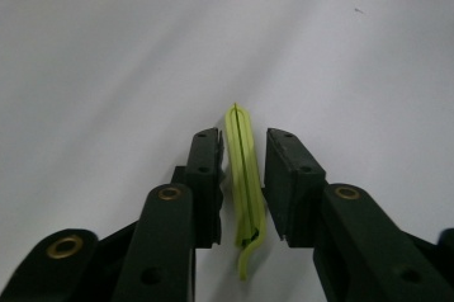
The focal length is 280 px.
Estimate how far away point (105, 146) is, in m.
0.123
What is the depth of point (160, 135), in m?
0.124
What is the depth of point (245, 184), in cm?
9.7
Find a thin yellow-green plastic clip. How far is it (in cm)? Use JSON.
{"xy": [249, 207], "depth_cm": 9.5}
